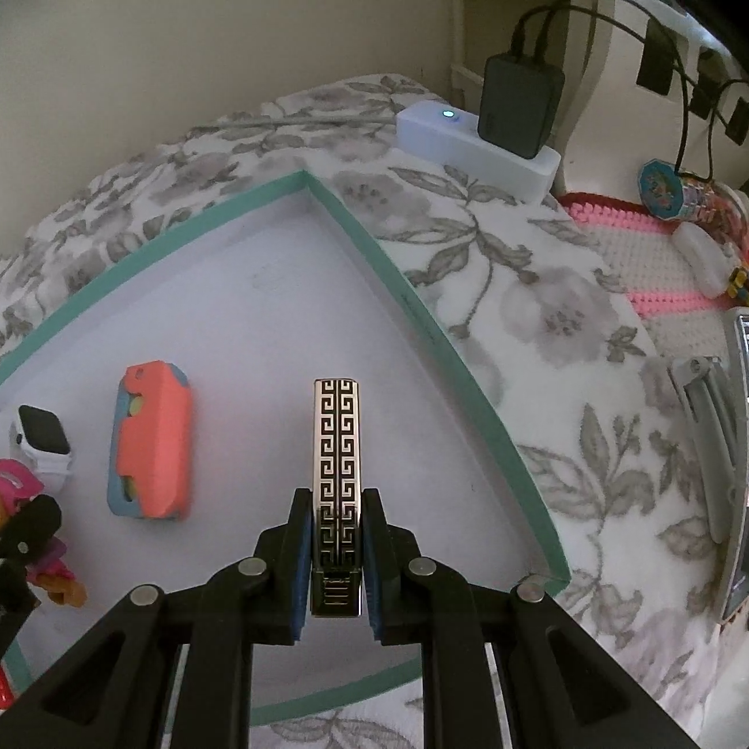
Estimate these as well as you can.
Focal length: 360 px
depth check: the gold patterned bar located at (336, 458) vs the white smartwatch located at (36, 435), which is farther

the white smartwatch

